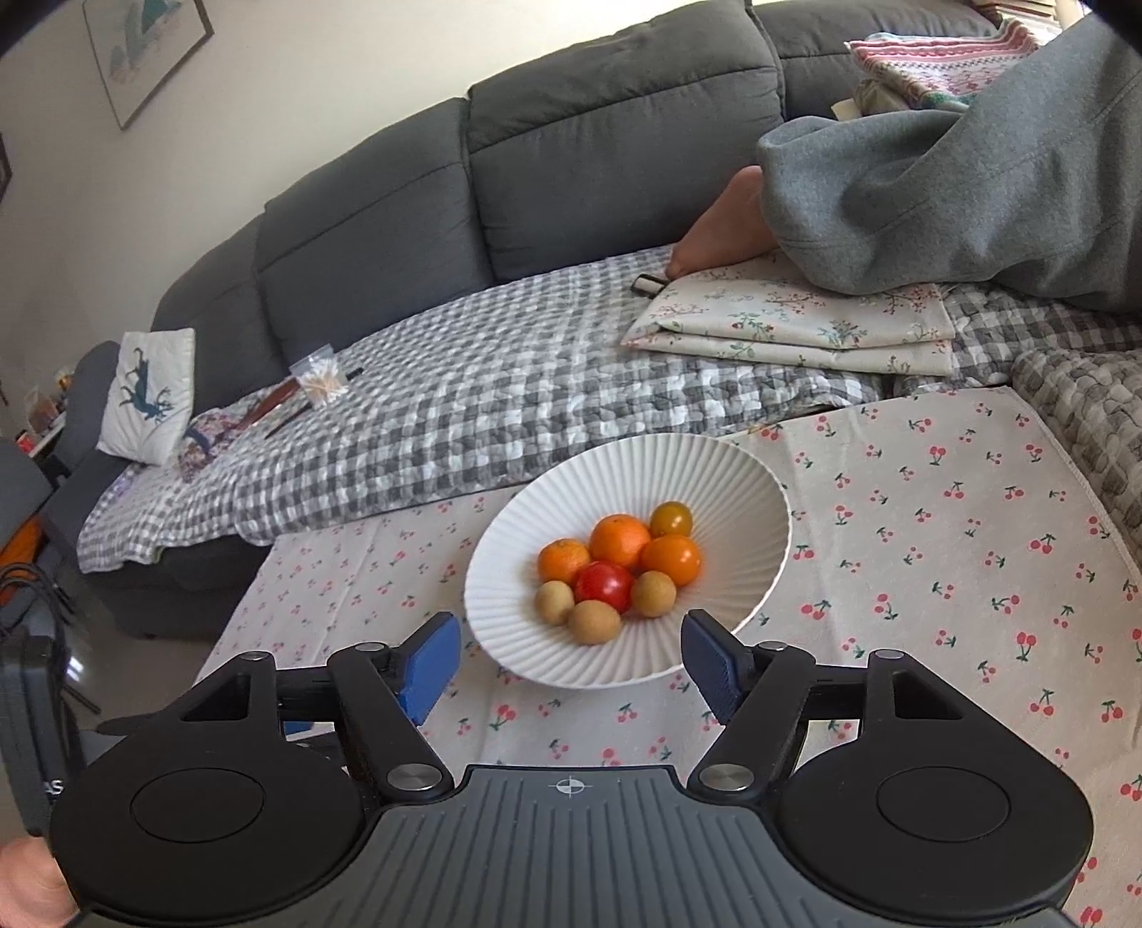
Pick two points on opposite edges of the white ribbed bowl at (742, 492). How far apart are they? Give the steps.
Actual size: about 21.2 cm
Edge pixels: (487, 654), (769, 467)
Size in the image = sqrt((769 - 487)^2 + (654 - 467)^2) = 338 px
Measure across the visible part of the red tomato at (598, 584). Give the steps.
Actual size: about 3.4 cm
Edge pixels: (576, 578), (630, 593)
Size in the image = sqrt((630 - 576)^2 + (593 - 578)^2) = 56 px
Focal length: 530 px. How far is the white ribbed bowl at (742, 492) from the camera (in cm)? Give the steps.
Depth = focal length * actual size / size in the image = 530 * 21.2 / 338 = 33.2 cm
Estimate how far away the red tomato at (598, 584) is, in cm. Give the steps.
Depth = focal length * actual size / size in the image = 530 * 3.4 / 56 = 32.2 cm
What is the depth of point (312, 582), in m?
0.505
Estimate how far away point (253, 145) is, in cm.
102.5
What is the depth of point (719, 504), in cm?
34.7
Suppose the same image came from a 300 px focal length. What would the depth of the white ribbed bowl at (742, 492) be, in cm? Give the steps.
Depth = focal length * actual size / size in the image = 300 * 21.2 / 338 = 18.8 cm
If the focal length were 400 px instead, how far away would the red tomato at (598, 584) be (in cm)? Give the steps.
Depth = focal length * actual size / size in the image = 400 * 3.4 / 56 = 24.3 cm
